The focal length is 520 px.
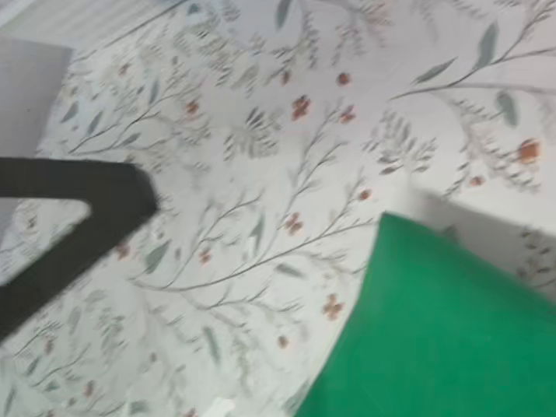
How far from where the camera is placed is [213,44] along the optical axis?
1.531ft

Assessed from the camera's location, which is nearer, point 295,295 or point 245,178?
point 295,295

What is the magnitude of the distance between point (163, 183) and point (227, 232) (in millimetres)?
99

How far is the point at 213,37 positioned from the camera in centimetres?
46.9

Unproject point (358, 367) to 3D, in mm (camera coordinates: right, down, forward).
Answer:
(39, 68, 241)

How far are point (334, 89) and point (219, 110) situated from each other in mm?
119

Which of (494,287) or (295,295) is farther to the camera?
(295,295)

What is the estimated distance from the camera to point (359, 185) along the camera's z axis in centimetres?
31.8

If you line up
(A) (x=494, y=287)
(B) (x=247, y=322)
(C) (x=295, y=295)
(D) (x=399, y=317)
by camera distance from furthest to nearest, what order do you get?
(B) (x=247, y=322) > (C) (x=295, y=295) > (D) (x=399, y=317) > (A) (x=494, y=287)

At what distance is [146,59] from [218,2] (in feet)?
0.334

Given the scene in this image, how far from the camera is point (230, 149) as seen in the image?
41.6 centimetres

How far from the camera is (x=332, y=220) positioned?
0.327m

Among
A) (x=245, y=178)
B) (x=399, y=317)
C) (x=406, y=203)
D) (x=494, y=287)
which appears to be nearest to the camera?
(x=494, y=287)

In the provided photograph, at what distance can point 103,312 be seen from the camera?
0.487m

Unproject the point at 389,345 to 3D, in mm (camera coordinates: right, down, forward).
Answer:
(51, 57, 230)

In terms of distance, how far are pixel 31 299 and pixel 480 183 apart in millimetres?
198

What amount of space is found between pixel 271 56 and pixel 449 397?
283 millimetres

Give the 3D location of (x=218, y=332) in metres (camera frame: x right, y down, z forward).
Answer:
(-0.035, 0.078, 0.380)

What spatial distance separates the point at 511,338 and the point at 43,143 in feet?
1.935

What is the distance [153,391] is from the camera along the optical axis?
415 millimetres

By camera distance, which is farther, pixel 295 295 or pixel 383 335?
pixel 295 295

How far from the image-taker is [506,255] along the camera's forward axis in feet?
0.791

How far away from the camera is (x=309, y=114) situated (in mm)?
364
